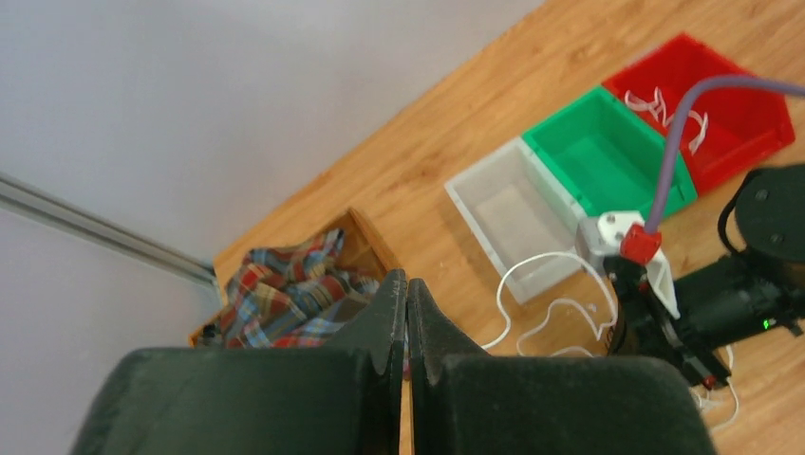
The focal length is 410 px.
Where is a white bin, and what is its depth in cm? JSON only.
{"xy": [518, 208], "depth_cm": 58.5}
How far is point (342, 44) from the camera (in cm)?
62.2
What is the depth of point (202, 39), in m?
0.529
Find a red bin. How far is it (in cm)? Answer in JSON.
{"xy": [747, 127], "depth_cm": 48.9}
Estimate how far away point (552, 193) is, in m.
0.514
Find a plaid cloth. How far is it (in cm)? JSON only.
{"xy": [297, 298], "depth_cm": 49.7}
